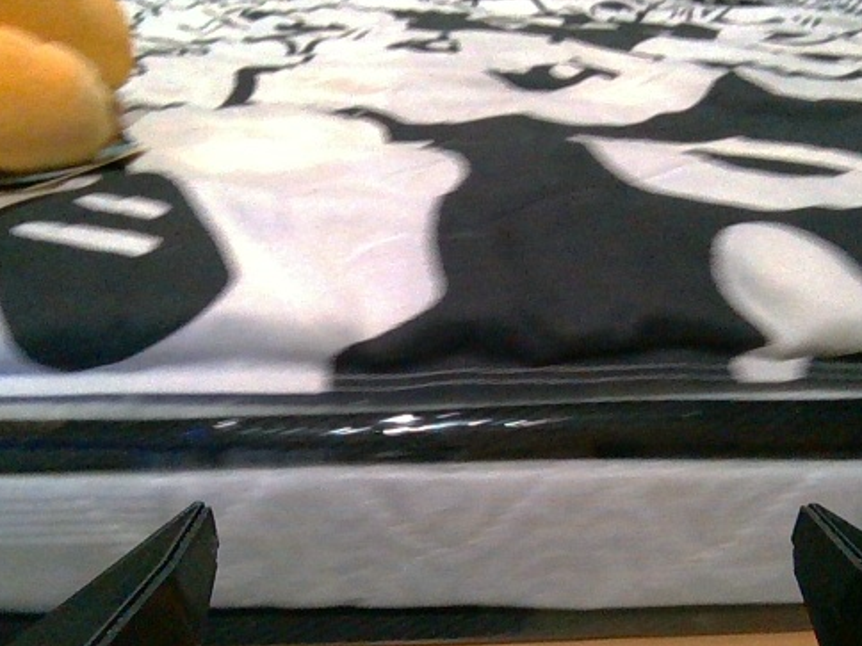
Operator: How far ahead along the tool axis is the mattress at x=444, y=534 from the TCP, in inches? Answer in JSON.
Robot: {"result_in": 2.5}
